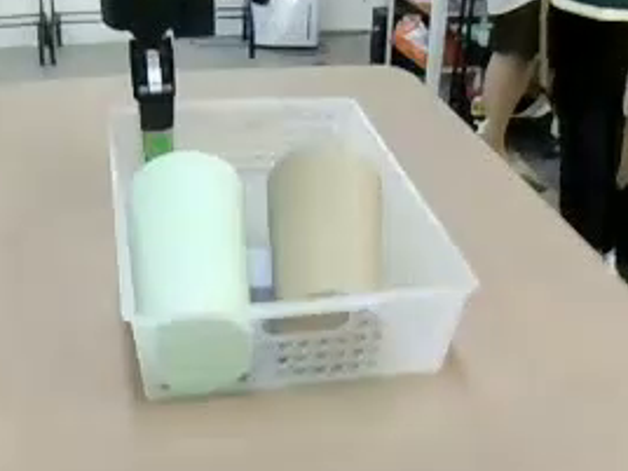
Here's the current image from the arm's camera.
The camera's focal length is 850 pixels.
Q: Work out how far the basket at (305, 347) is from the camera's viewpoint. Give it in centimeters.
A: 50.2 centimeters.
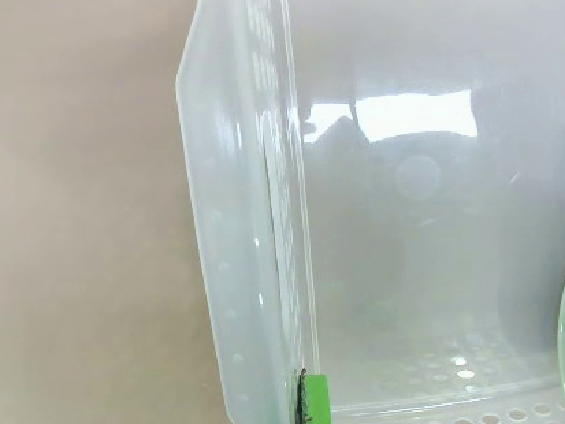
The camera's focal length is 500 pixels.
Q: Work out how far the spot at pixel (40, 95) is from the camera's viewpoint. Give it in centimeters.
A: 18.2 centimeters.
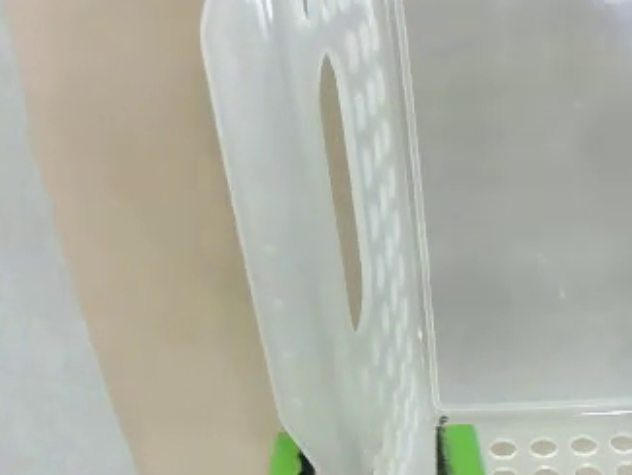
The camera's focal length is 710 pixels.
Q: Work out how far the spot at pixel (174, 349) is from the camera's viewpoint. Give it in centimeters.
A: 21.9 centimeters.
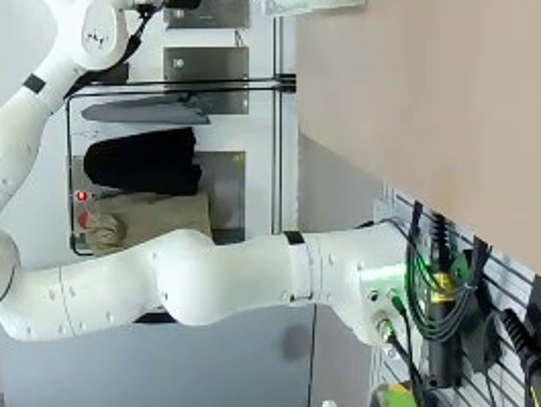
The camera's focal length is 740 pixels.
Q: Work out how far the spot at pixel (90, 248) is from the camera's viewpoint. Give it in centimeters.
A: 415.8 centimeters.
